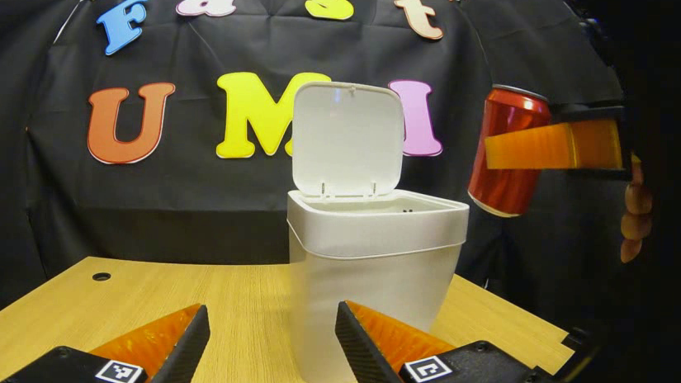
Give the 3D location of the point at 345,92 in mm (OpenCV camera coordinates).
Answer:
(14, -163, 363)

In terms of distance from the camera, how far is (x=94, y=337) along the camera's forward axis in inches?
8.25

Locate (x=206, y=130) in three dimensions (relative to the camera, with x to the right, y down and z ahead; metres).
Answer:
(-0.342, -0.190, 0.612)

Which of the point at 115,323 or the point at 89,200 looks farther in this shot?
the point at 89,200

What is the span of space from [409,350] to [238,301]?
44.5 centimetres

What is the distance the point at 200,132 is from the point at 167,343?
2.153ft

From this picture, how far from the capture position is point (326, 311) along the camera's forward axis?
22.6 centimetres

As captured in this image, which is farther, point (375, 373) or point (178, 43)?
point (178, 43)

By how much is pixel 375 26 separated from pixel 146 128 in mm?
876

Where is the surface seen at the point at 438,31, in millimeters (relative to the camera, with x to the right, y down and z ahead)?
(435, -689, 805)

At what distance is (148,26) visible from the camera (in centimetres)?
51.0

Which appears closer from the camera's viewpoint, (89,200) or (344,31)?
(89,200)

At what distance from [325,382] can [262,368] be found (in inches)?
3.60

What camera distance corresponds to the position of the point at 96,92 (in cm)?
46.3

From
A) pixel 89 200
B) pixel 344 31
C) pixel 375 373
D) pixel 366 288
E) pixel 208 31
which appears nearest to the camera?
pixel 375 373

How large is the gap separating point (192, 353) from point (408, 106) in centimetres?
85.0

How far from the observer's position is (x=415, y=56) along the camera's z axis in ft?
2.692

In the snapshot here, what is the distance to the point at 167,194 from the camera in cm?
56.3

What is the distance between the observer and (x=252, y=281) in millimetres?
534

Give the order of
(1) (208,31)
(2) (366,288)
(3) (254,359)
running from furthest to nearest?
(1) (208,31) > (3) (254,359) > (2) (366,288)

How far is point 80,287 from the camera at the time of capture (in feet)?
1.036

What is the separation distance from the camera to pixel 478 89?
2.644 feet

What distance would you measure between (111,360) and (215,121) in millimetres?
689
